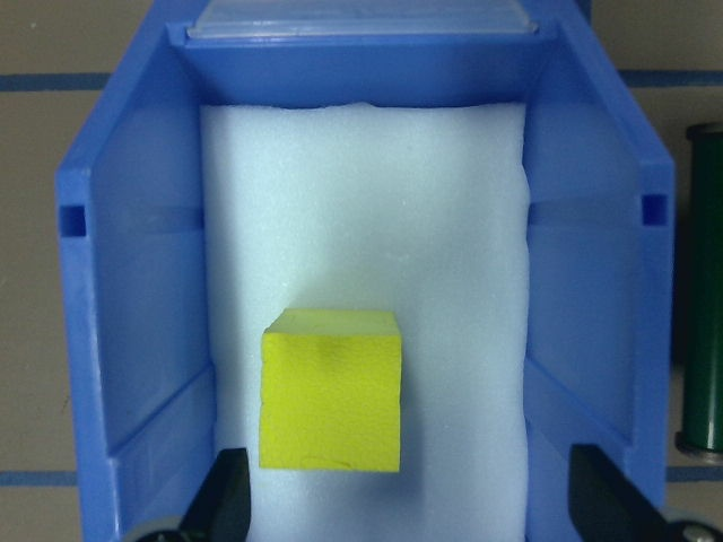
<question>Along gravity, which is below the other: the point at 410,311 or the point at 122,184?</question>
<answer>the point at 410,311</answer>
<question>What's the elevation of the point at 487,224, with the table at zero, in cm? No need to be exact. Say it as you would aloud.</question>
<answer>three centimetres</answer>
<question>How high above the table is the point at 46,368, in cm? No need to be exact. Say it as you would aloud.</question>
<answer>zero centimetres</answer>
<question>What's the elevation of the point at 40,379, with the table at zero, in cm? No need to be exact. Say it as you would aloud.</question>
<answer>zero centimetres</answer>
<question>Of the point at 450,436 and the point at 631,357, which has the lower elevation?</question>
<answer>the point at 450,436</answer>
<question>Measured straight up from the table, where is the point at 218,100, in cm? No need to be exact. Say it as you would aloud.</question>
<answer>three centimetres</answer>
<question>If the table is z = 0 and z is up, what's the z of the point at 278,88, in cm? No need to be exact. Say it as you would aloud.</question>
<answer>four centimetres</answer>
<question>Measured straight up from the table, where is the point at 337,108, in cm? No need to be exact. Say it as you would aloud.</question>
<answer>three centimetres</answer>
